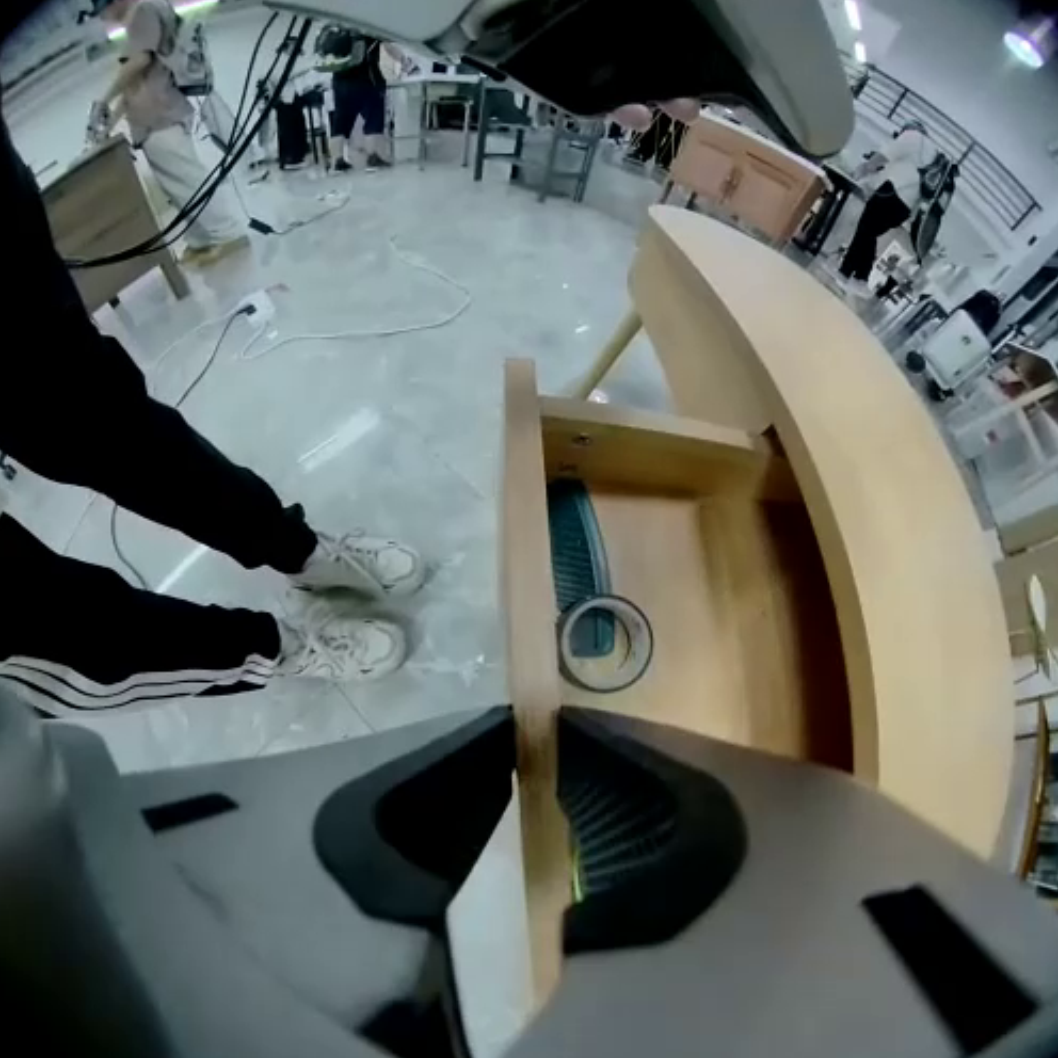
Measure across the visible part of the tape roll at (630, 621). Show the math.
Real size ≈ 4.8 cm
Opposite edges: (604, 596), (604, 692)
Size in the image = 692 − 596 = 96 px
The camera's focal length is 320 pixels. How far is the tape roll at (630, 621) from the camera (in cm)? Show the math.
Distance = focal length × real size / size in the image = 320 × 4.8 / 96 = 16.0 cm
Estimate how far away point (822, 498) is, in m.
0.140
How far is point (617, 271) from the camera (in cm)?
111.9
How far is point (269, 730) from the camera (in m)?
0.412
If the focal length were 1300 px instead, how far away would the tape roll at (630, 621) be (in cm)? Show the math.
Distance = focal length × real size / size in the image = 1300 × 4.8 / 96 = 65.0 cm
